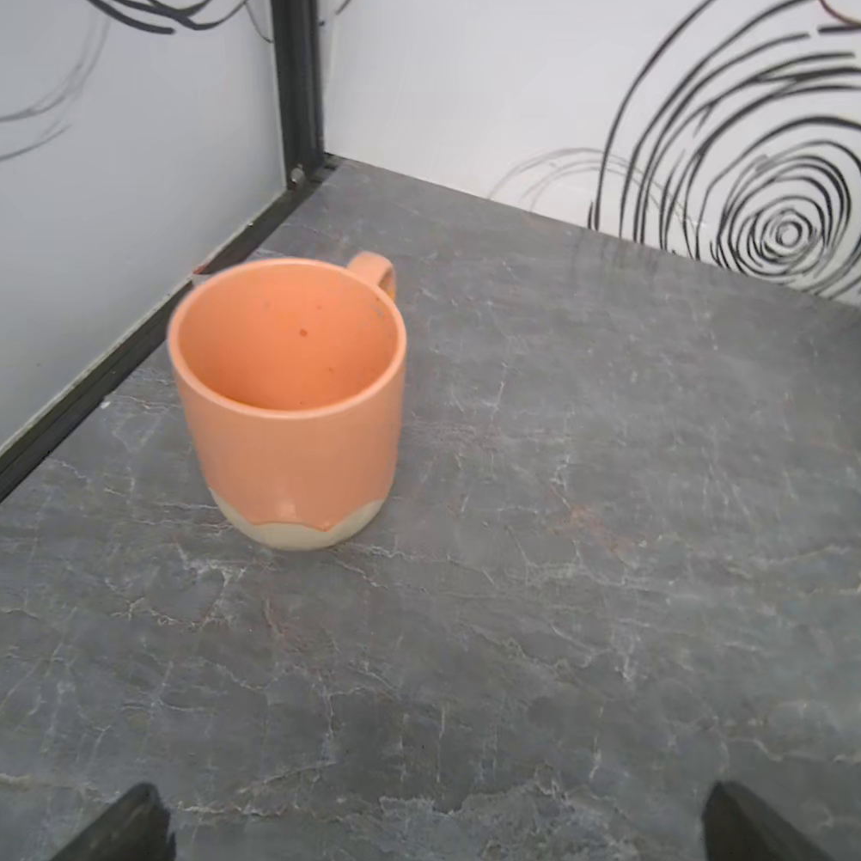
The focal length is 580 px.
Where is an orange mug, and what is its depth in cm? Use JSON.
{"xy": [287, 332], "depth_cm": 26.4}
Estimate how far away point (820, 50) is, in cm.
39.2
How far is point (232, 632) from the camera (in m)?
0.241
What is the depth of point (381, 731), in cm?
22.4
